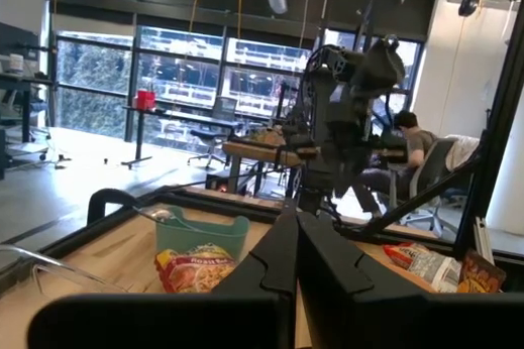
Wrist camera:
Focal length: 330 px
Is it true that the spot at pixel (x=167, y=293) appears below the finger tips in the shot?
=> Yes.
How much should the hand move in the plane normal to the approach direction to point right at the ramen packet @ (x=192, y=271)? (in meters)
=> You'd move 0.110m to the left and 0.208m down.
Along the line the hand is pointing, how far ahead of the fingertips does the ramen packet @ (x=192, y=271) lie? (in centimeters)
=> The ramen packet @ (x=192, y=271): 25.2cm.
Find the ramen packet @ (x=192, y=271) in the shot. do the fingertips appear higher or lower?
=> The fingertips are higher in the shot.
